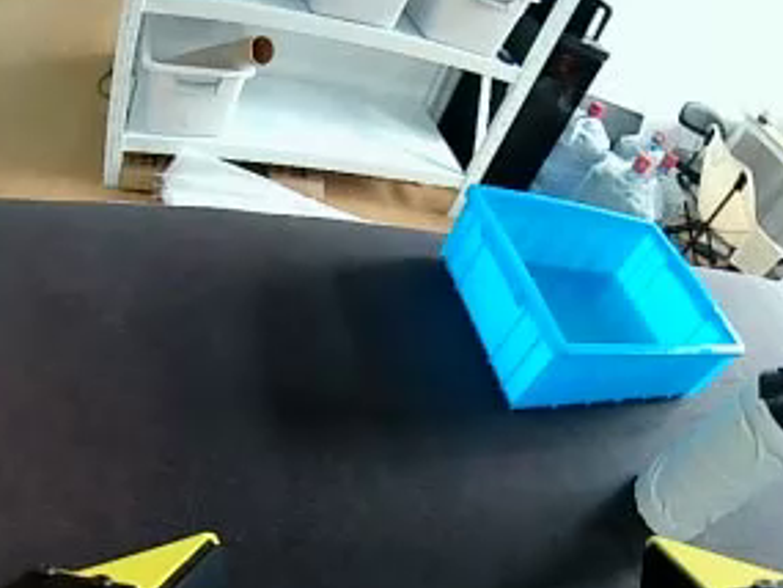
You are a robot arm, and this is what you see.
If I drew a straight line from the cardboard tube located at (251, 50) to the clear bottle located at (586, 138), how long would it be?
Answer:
About 1165 millimetres.
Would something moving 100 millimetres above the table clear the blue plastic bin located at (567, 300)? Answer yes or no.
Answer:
Yes.
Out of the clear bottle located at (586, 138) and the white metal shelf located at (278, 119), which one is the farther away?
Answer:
the clear bottle
